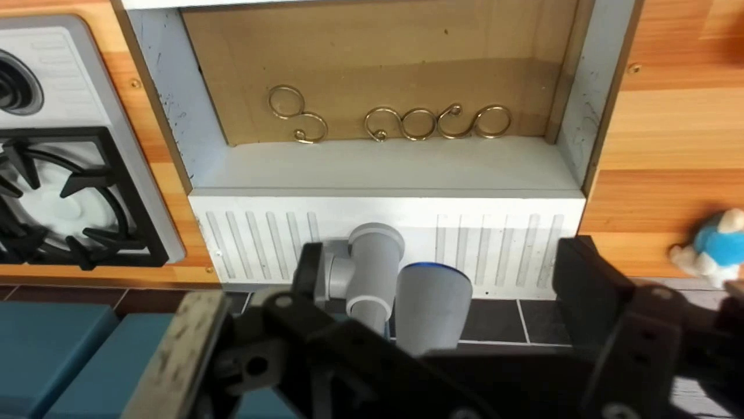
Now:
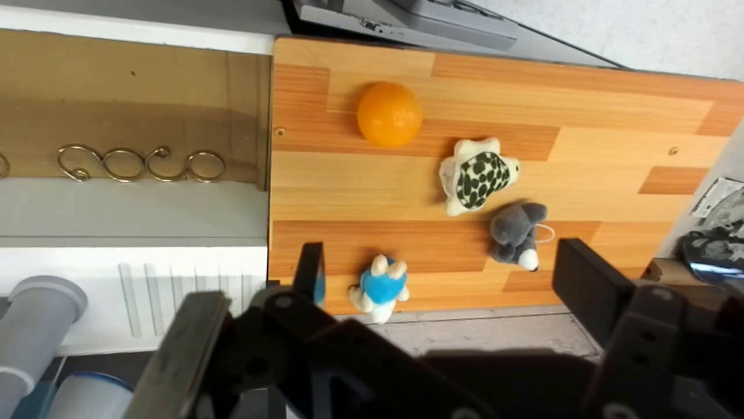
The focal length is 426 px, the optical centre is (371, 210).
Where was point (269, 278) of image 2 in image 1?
[579, 233]
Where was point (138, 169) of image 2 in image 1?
[430, 128]
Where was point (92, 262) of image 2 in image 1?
[414, 212]
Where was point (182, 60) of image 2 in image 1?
[493, 12]
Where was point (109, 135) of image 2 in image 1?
[412, 96]
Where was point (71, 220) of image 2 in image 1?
[394, 174]
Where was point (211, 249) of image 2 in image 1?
[525, 200]
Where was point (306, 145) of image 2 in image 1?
[665, 82]
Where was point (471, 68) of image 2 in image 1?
out of view
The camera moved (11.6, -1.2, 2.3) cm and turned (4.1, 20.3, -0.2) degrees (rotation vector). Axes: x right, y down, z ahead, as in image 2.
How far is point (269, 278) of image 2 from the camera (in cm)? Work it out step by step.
In image 1: (579, 233)
Lens distortion: small
Corrected for the turn = (579, 233) rotated by (-4.1, -20.3, 0.2) degrees = (414, 261)
Shift in x = 414 - 269 = 145 px
Pixels from centre = 414 - 371 = 43 px
Depth = (focal length × move right - pixels from centre × move ahead) / shift = (426 × 11.6 - 43 × 2.3) / 145 = (4941.6 - 98.9) / 145 = 4842.7 / 145 = 33.4 cm
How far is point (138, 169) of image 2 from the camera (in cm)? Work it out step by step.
In image 1: (430, 128)
Lens distortion: small
Corrected for the turn = (430, 128) rotated by (-4.1, -20.3, 0.2) degrees = (278, 159)
Shift in x = 278 - 138 = 140 px
Pixels from centre = 278 - 371 = -93 px
Depth = (focal length × move right - pixels from centre × move ahead) / shift = (426 × 11.6 - (-93) × 2.3) / 140 = (4941.6 - (-213.9)) / 140 = 5155.5 / 140 = 36.8 cm
